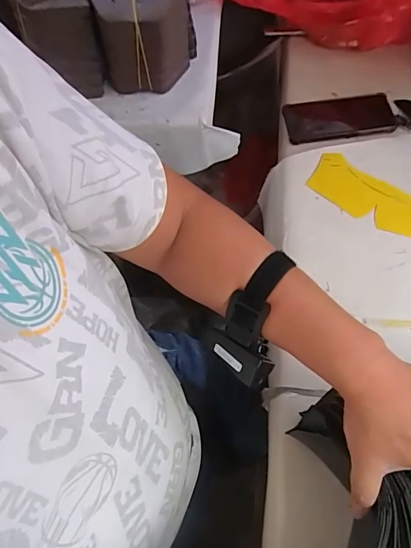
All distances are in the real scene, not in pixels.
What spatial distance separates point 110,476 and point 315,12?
0.910 meters

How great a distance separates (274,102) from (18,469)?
124.2cm

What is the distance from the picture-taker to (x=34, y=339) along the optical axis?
234mm

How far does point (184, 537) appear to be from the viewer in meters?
0.500

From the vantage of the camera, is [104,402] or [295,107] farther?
[295,107]

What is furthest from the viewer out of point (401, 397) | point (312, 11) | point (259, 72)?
point (259, 72)

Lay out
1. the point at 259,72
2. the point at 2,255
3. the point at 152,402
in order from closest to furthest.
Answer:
the point at 2,255 → the point at 152,402 → the point at 259,72

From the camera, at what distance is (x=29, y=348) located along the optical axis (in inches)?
9.01

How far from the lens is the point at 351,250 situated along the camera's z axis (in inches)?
21.54

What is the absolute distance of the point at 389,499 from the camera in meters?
0.312

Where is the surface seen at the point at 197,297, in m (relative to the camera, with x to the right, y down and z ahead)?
(-0.007, 0.023, 0.386)

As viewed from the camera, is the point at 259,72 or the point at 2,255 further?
the point at 259,72

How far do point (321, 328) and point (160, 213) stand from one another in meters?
0.161

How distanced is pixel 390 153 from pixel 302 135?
0.148 meters

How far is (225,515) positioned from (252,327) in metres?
0.357

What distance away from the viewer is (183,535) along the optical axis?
496mm

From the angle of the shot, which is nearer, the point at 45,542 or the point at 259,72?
the point at 45,542

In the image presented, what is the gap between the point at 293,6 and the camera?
0.864 m

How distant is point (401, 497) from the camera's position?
31.1 cm

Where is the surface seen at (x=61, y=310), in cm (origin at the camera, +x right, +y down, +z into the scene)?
(-8.8, 2.4, 25.4)

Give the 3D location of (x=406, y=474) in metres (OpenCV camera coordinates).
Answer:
(0.171, 0.171, 0.318)

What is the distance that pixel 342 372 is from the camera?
0.993ft

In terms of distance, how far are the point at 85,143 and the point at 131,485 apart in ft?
0.841
